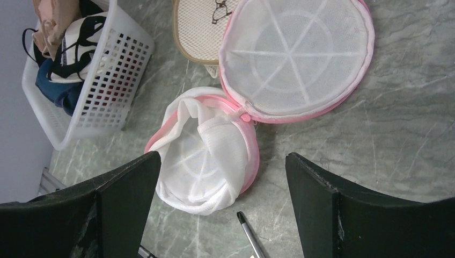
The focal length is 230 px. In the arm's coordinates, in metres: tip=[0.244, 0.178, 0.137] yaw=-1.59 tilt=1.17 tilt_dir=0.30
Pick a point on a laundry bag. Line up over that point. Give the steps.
Laundry bag: at (296, 49)
Going straight down, the gripper lands at: (297, 163)
Offset right in the image ≈ 0.011 m
Offset up in the image ≈ 0.124 m
Image right, in the arm's axes = (cos(yaw), sin(yaw)) = (cos(-1.59), sin(-1.59)) = (-0.019, -1.000)
Image up, in the arm's axes = (-sin(yaw), cos(yaw)) = (1.000, -0.019)
Move = offset right × image right + offset up × image up = 0.011 × (-0.019, -1.000) + 0.124 × (1.000, -0.019) = (0.124, -0.013) m
New position = tip + move = (0.244, 0.178) + (0.124, -0.013) = (0.368, 0.165) m
Length of the move = √(0.124² + (-0.013)²) = 0.125 m
Lined up before the move (within 0.02 m)? 0.125 ≥ 0.02, so no
